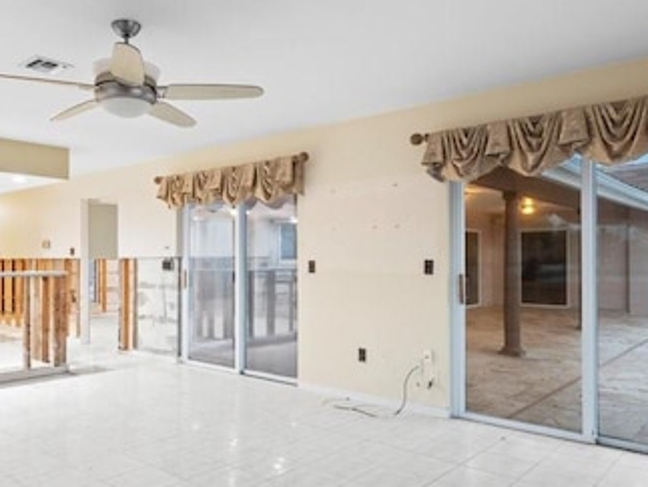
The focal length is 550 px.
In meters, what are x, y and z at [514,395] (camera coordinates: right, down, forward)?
(1.61, 1.33, 5.07)

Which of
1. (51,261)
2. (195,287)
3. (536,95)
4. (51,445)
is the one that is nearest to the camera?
(51,445)

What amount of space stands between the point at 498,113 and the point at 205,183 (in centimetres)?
315

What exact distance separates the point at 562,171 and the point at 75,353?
6.35 metres

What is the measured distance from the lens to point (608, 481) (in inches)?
136

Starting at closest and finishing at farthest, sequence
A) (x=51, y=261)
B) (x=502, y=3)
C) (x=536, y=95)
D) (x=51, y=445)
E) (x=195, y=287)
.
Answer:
(x=502, y=3) → (x=51, y=445) → (x=536, y=95) → (x=195, y=287) → (x=51, y=261)

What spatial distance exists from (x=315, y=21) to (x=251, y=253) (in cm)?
366

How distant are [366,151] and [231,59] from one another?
1907mm

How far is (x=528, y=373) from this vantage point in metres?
5.47

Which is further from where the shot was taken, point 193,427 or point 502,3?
point 193,427

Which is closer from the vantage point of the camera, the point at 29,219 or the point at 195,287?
the point at 195,287

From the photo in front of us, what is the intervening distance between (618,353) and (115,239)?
20.0ft

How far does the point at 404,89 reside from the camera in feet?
14.5

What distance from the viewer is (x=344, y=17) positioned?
3.05 meters

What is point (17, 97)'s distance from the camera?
4.17 meters

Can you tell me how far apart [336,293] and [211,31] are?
2909 mm

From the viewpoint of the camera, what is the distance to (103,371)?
6156mm

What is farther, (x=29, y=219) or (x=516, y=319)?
(x=29, y=219)

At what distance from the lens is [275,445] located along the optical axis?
3.83 meters

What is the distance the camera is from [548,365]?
5303 mm

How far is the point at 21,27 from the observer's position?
9.50 feet

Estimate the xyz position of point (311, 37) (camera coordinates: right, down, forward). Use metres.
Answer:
(-0.10, -1.22, 3.29)

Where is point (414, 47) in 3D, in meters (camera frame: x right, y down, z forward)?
(0.53, -1.22, 3.54)
